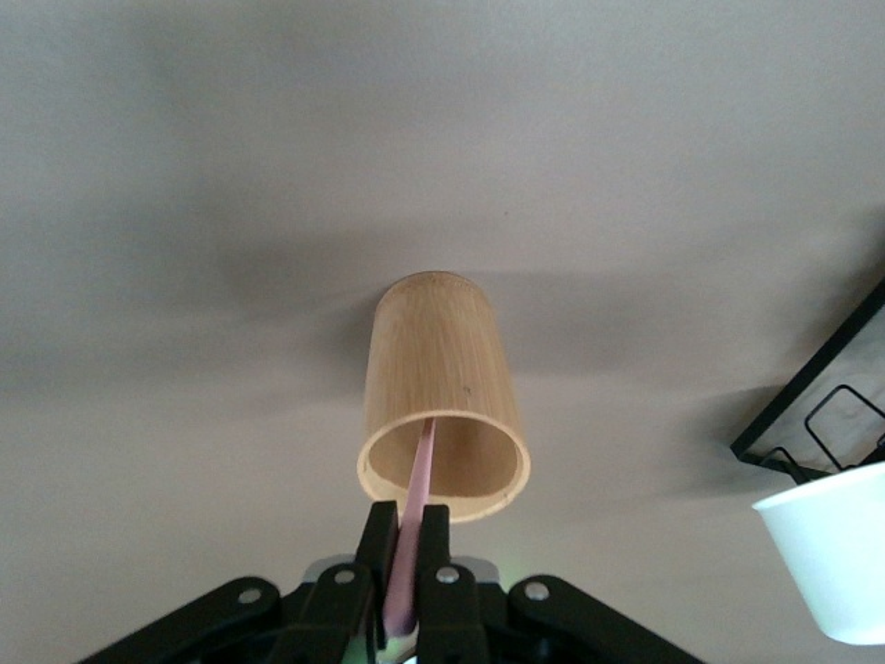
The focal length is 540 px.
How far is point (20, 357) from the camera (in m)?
0.354
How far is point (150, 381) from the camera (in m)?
0.372
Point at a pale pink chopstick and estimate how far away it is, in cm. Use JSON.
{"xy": [397, 614], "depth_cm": 12.0}
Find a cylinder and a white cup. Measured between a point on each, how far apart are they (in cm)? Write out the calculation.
Cylinder: pixel (437, 363), depth ≈ 25.5 cm
White cup: pixel (824, 524), depth ≈ 31.8 cm
Offset across the image ≈ 25.2 cm
Depth offset = 31.8 − 25.5 = 6.3 cm
Total distance = √(offset across the image² + depth offset²) = √(25.2² + 6.3²) = 26.0 cm
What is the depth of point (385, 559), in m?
0.129
